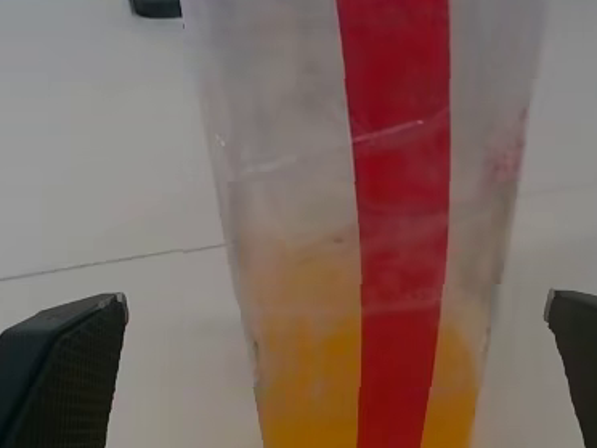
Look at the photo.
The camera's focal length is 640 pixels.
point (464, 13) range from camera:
3.3 inches.
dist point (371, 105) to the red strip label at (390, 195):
0.5 inches.
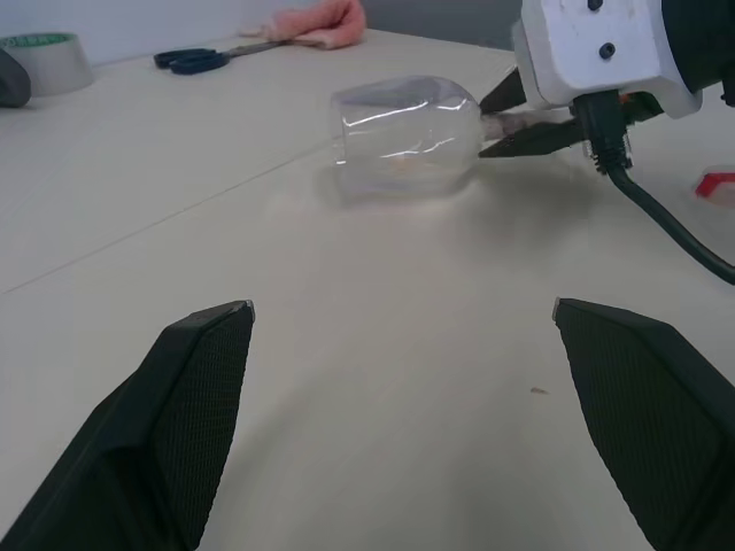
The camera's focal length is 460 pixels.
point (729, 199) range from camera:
11.0 inches.
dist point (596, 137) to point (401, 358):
4.6 inches.
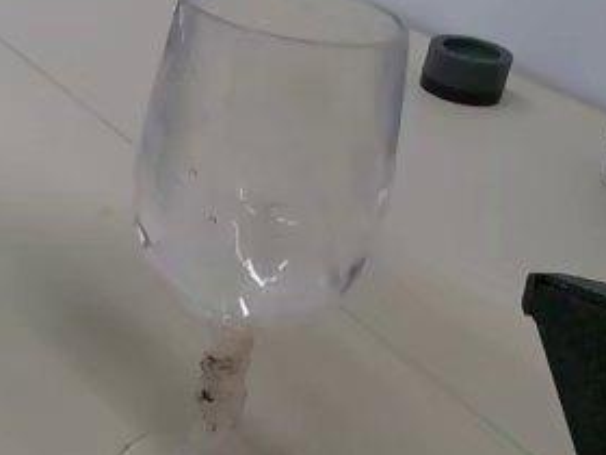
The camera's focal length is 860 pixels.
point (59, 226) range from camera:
15.7 inches.
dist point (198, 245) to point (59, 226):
8.5 inches.
